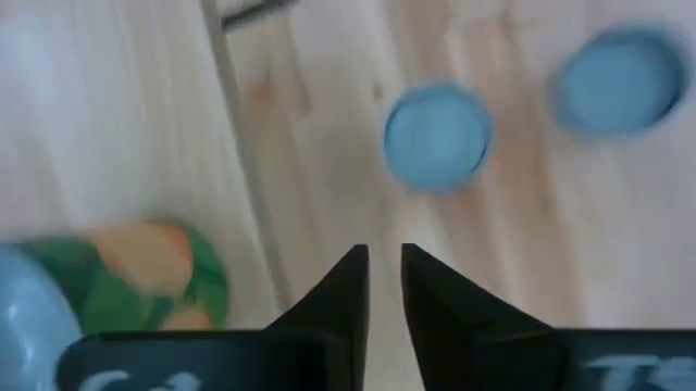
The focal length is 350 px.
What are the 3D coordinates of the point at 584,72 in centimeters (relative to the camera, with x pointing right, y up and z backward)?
(14.1, 7.7, -21.0)

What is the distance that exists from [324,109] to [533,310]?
216 mm

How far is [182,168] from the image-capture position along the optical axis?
0.465 ft

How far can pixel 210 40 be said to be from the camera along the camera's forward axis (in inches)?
5.36

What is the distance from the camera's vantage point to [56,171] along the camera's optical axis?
15.7 cm

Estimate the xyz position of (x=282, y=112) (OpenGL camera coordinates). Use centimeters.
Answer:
(-5.6, 7.1, -28.5)

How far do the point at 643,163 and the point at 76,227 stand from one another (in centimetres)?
32.6

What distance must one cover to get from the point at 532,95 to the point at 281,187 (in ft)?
0.65

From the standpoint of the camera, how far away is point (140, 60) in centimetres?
14.4

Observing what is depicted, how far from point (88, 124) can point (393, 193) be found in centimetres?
18.9

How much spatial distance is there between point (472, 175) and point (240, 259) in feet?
0.44

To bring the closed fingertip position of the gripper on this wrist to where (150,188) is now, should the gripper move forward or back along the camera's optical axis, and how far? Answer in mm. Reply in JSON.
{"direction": "forward", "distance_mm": 37}

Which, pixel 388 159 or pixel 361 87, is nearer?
pixel 388 159

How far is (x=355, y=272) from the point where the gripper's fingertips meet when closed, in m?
0.03

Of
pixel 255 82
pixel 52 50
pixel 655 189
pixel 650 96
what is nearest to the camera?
pixel 52 50

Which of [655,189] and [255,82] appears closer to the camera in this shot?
[655,189]

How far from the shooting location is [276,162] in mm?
289

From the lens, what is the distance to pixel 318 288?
7.5 cm

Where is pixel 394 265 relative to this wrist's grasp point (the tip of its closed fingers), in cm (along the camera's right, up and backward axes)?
(2.3, -3.2, -16.3)

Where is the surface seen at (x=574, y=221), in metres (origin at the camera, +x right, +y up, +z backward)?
(0.154, -0.015, -0.241)

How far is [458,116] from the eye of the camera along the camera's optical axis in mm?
206

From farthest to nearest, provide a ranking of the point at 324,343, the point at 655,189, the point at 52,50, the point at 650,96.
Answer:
1. the point at 655,189
2. the point at 650,96
3. the point at 52,50
4. the point at 324,343

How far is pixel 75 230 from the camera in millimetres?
157

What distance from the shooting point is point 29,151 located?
16.0 centimetres

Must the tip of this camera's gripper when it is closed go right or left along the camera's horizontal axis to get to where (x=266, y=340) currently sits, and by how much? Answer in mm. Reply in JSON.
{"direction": "left", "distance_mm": 18}

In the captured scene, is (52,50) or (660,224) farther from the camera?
(660,224)

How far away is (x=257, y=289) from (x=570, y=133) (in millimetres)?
226
